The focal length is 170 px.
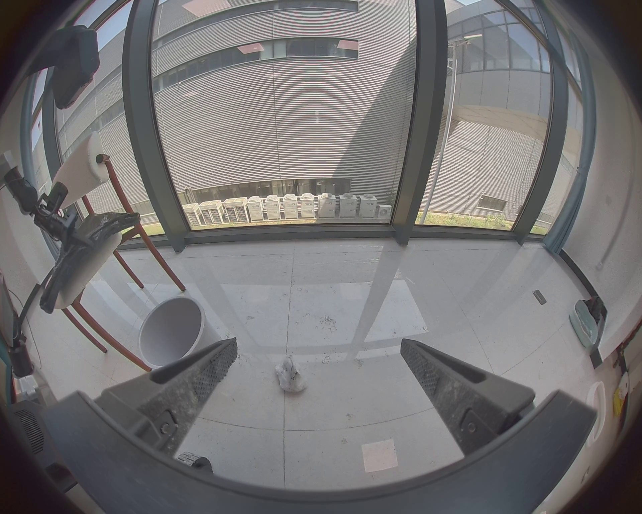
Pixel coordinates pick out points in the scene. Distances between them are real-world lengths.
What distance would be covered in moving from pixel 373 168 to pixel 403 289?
67.2cm

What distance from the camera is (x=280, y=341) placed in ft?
1.941

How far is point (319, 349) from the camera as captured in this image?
1.873ft

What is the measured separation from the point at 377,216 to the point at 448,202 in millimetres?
532

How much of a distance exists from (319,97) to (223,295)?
1.051 meters

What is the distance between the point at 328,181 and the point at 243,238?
0.625 meters

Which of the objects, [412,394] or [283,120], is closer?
[412,394]

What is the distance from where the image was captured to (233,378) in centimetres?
47.4

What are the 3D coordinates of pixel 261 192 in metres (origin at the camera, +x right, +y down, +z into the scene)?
(-0.345, -0.382, 0.957)

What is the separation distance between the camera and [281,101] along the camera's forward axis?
65.8 centimetres

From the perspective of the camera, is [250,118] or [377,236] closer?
[250,118]

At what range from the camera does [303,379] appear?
1.612ft

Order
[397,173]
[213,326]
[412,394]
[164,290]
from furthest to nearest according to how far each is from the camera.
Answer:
[397,173] > [164,290] > [213,326] > [412,394]

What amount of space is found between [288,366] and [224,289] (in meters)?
0.509

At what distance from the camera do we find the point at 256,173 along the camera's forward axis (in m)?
0.886

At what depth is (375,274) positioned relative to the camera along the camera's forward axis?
2.779 feet

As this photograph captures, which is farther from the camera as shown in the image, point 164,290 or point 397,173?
point 397,173

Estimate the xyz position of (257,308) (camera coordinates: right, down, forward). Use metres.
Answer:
(-0.267, 0.213, 0.699)

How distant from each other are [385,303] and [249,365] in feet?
1.937

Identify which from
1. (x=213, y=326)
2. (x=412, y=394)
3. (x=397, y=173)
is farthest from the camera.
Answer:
(x=397, y=173)

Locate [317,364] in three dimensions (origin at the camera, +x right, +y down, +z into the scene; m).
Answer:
(-0.010, 0.360, 0.529)

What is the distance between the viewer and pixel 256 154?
81.9cm

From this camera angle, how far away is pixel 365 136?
2.566 ft
